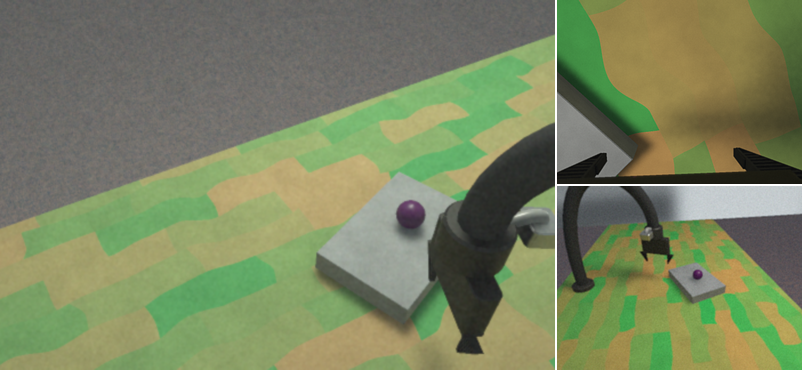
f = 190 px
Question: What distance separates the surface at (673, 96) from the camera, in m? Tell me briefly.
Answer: 0.214 metres, roughly.

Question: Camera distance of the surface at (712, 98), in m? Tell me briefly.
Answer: Around 0.218 metres.

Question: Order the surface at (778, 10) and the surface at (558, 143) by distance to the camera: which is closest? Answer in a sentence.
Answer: The surface at (558, 143) is closest.

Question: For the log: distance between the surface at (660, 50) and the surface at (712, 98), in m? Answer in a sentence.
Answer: It's about 0.080 metres.

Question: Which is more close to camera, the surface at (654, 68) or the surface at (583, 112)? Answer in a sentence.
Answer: The nearer one is the surface at (583, 112).

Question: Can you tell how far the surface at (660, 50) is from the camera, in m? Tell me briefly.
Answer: Depth: 0.207 metres.

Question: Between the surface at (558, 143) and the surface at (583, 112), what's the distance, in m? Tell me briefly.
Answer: Around 0.038 metres.

